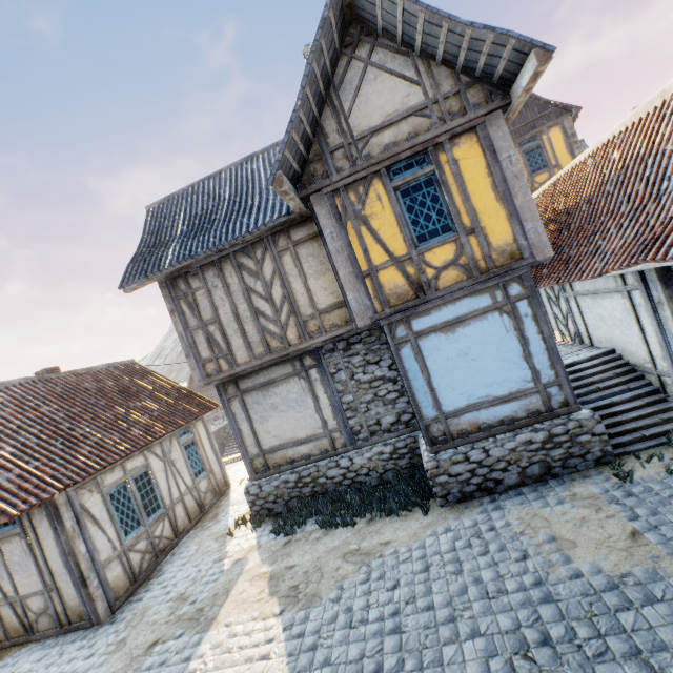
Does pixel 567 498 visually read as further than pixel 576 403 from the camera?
No

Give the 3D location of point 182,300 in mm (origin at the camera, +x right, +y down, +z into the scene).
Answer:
(-4009, -944, 8758)

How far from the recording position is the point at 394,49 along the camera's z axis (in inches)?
261

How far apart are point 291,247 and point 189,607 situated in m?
7.88

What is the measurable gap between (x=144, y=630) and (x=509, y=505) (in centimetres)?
734

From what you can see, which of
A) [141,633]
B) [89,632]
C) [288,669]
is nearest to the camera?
[288,669]

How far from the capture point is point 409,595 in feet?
16.5

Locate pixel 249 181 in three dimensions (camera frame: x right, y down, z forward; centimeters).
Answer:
(-248, -443, 960)

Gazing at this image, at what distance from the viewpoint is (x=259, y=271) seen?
27.3 ft

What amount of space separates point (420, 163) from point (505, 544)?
700cm

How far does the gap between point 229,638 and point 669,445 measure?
8.36m

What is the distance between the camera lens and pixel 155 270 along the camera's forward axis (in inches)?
325

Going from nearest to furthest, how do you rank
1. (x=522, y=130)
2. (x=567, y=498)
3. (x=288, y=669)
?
(x=288, y=669)
(x=567, y=498)
(x=522, y=130)

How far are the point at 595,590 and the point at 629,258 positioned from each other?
17.3ft

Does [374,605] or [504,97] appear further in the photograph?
[504,97]

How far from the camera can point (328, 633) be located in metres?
4.91

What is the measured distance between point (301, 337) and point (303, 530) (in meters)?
4.56

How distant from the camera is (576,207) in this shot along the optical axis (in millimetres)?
9055

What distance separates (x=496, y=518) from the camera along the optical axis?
5.95 metres

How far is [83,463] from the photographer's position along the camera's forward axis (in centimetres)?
811

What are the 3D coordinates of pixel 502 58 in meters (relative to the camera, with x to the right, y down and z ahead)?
(2.87, -4.82, 5.83)

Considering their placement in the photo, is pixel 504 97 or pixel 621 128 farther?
pixel 621 128

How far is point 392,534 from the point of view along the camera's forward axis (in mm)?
6562
